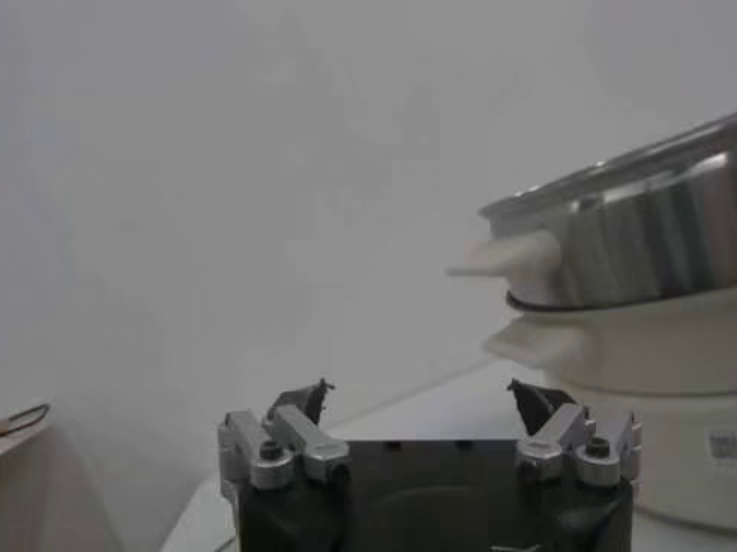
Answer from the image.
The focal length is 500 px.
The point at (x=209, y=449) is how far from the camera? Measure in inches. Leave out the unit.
27.8

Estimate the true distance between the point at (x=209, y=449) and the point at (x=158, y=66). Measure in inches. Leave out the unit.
20.4

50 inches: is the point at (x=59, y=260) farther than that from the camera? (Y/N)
N

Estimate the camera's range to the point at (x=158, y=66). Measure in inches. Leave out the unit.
25.5

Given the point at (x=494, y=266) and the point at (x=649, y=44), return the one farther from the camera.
point at (x=649, y=44)

